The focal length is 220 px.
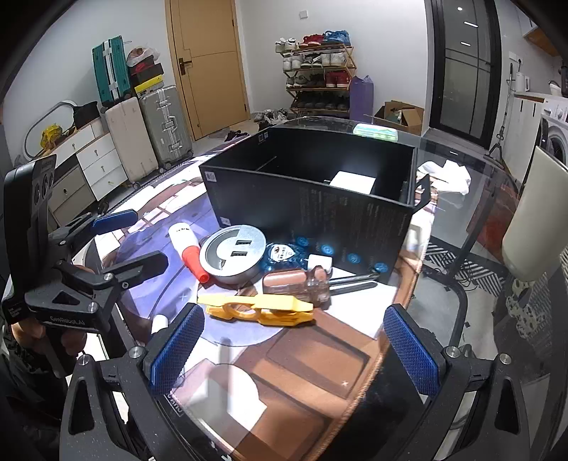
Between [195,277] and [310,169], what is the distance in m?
0.181

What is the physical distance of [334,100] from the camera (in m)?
1.645

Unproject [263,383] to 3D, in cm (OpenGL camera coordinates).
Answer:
(-1.9, -8.6, -11.6)

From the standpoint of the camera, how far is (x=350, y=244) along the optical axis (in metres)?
0.150

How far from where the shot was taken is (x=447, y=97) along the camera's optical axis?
1481 millimetres

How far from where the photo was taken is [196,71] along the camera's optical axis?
1630mm

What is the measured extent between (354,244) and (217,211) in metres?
0.137

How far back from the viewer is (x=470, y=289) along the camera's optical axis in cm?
57.9

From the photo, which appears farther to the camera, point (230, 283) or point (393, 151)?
point (393, 151)

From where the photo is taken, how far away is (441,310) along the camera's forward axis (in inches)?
21.91

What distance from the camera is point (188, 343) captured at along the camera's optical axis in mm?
85

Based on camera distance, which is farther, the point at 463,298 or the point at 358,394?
the point at 463,298

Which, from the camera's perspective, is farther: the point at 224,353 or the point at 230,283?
the point at 230,283

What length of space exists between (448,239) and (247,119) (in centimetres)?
275.6

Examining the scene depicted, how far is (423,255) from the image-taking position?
0.176 metres

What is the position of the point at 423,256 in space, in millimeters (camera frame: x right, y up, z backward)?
(119, -10, -176)

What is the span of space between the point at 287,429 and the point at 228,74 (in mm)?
2977

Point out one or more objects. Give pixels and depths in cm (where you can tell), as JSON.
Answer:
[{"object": "black rectangular box", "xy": [311, 198], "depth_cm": 14.0}, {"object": "white charger block", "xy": [353, 182], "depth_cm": 21.5}, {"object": "small blue packet", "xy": [285, 254], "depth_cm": 16.7}, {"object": "bench", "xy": [320, 357], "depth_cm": 12.6}, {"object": "clear brown handle", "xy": [305, 284]}]
